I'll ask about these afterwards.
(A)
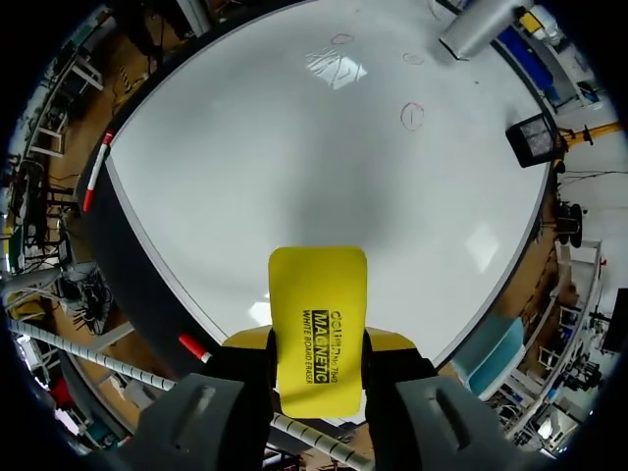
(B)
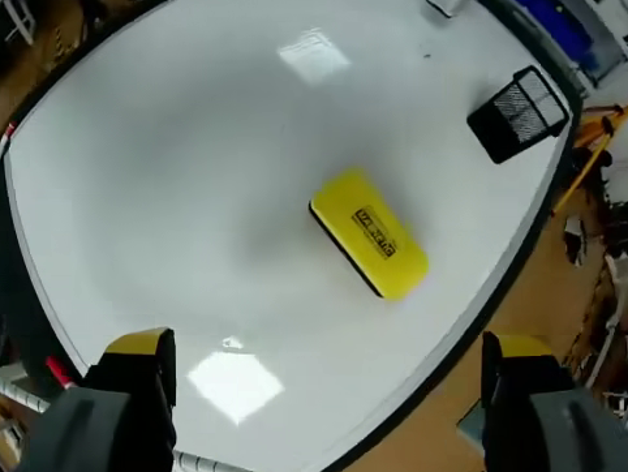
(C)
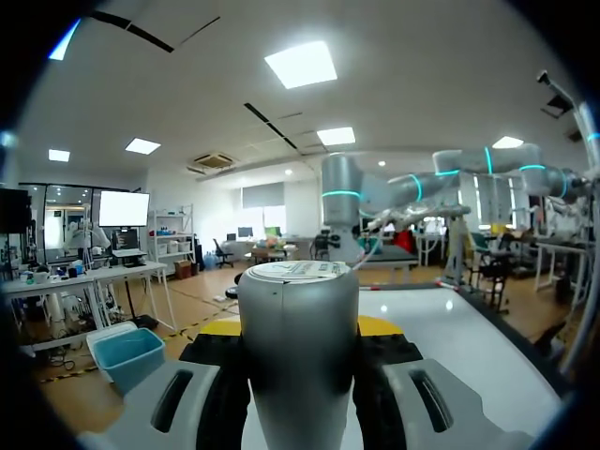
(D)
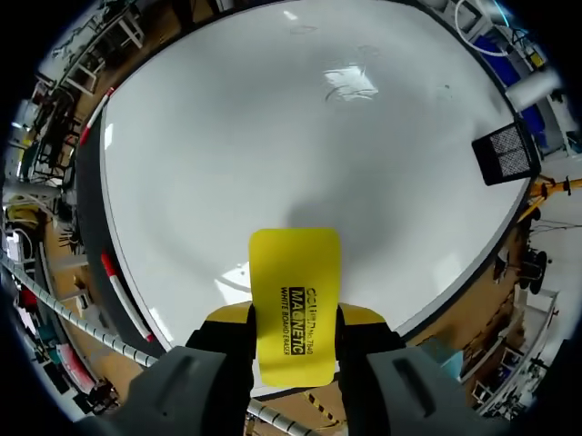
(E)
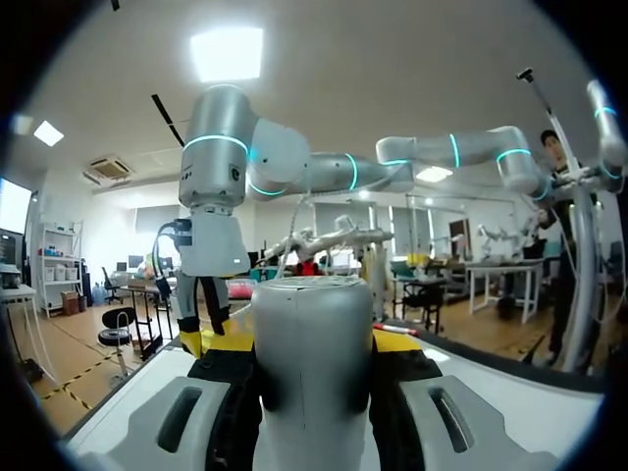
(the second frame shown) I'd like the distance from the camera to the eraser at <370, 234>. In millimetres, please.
The camera is separated from the eraser at <370, 234> by 215 mm.
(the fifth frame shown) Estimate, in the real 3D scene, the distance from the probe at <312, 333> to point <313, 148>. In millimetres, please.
Taking depth into account, the probe at <312, 333> and point <313, 148> are 3286 mm apart.
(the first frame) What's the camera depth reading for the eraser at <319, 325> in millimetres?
From where the picture was taken, the eraser at <319, 325> is about 92 mm away.
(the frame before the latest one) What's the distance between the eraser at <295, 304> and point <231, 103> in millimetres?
The distance of the eraser at <295, 304> from point <231, 103> is about 210 mm.
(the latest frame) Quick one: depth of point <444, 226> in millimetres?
The photo places point <444, 226> at a depth of 4598 mm.
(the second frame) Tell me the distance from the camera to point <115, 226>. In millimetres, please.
Seen from the camera, point <115, 226> lies at a depth of 213 mm.
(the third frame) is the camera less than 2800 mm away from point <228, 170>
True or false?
false
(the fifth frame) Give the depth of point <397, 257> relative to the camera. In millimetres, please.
The estimated depth of point <397, 257> from the camera is 5040 mm.
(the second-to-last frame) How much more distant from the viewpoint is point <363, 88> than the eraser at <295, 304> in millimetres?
The extra depth of point <363, 88> over the eraser at <295, 304> is 86 mm.
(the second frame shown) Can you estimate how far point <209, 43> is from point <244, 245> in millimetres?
distance from point <244, 245> to point <209, 43> is roughly 245 mm
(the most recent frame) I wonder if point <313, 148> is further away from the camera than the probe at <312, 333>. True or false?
true
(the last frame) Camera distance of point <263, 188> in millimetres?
In camera coordinates, point <263, 188> has a depth of 349 mm.
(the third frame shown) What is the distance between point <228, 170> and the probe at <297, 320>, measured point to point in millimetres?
A string stretched from point <228, 170> to the probe at <297, 320> would measure 5223 mm.
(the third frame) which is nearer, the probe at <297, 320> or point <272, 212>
Weighing the probe at <297, 320> against point <272, 212> for camera distance, the nearer is the probe at <297, 320>.
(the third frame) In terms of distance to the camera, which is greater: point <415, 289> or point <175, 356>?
Out of point <415, 289> and point <175, 356>, the one further from the camera is point <175, 356>.
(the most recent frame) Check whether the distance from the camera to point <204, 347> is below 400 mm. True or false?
true
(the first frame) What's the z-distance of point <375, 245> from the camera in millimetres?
The distance from the camera to point <375, 245> is 203 mm.
